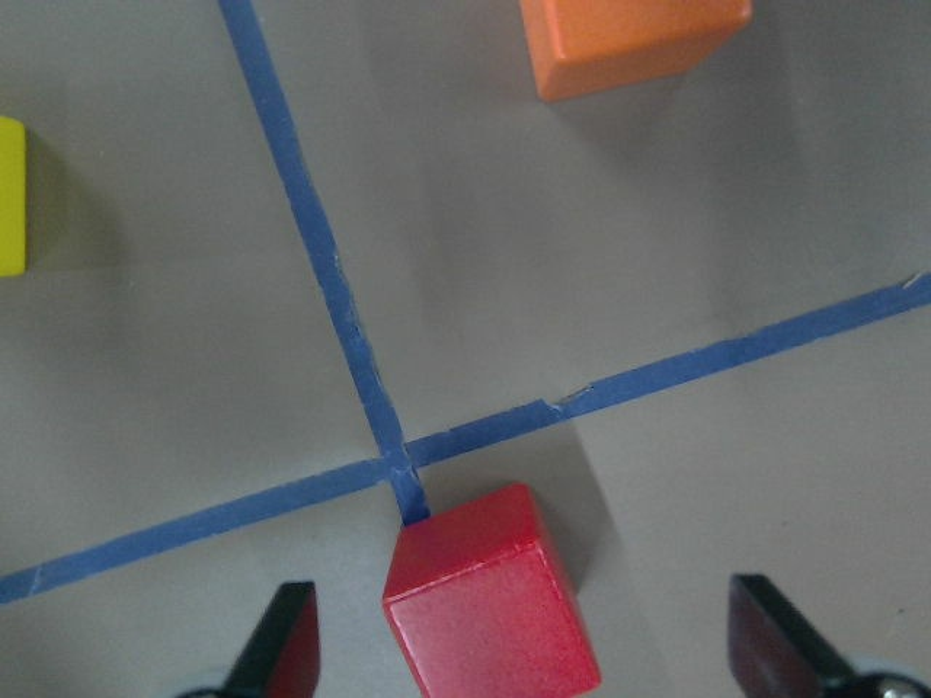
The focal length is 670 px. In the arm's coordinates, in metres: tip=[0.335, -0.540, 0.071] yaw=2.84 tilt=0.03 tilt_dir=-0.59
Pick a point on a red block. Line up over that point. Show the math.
Red block: pixel (480, 599)
Where the gripper would land: (515, 553)
Offset right in the image: about -0.010 m
Offset up in the image: about -0.014 m
Image right, in the arm's axes = (cos(yaw), sin(yaw)) = (cos(2.84), sin(2.84)) = (-0.955, 0.297)
Image up, in the arm's axes = (-sin(yaw), cos(yaw)) = (-0.297, -0.955)
Move = offset right * image right + offset up * image up = -0.010 * (-0.955, 0.297) + (-0.014) * (-0.297, -0.955) = (0.014, 0.010) m
Goal = tip + move = (0.335, -0.540) + (0.014, 0.010) = (0.349, -0.530) m
Distance to move = sqrt(0.014^2 + 0.010^2) = 0.017 m
Lined up already (within 0.02 m)? 0.017 < 0.02, so yes
